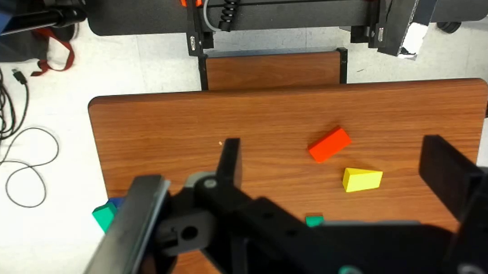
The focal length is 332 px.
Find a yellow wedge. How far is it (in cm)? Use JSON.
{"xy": [362, 180], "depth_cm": 52.2}
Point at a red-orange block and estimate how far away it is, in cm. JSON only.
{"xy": [330, 144], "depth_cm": 50.1}
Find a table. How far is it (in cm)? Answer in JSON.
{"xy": [168, 129], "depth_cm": 49.9}
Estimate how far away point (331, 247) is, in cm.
7.6
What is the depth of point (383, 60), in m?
1.269
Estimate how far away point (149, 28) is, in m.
0.490
